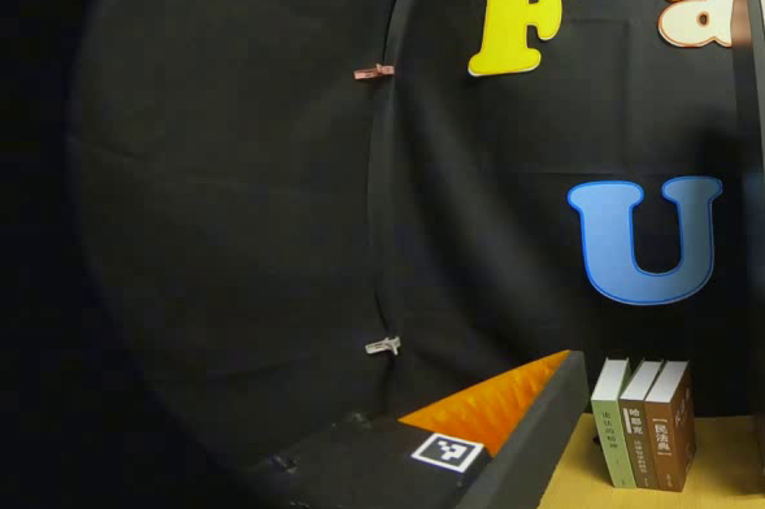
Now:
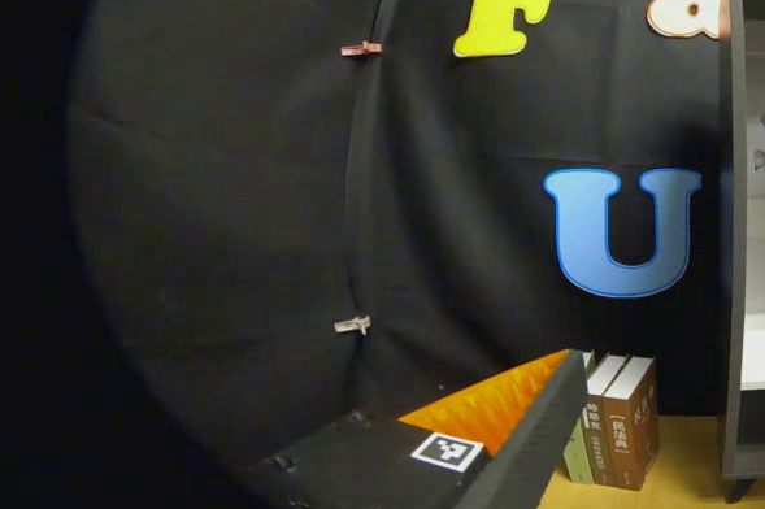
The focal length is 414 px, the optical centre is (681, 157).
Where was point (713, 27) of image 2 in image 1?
[725, 36]
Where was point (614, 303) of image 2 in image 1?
[644, 310]
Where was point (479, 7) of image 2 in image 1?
[491, 25]
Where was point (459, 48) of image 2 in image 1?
[473, 67]
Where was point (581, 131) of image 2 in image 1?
[601, 144]
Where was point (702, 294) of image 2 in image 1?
[731, 297]
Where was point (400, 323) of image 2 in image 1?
[430, 342]
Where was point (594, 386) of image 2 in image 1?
[633, 391]
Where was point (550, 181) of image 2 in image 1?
[573, 194]
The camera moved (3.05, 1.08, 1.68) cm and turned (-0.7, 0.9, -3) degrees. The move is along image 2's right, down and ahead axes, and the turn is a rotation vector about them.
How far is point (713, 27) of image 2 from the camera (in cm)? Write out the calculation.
Same point in image 1: (725, 36)
Lens distortion: too large to triangulate
Depth ≈ 88.1 cm
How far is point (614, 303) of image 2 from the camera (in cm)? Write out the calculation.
Same point in image 1: (644, 310)
Lens distortion: too large to triangulate
Depth ≈ 83.5 cm
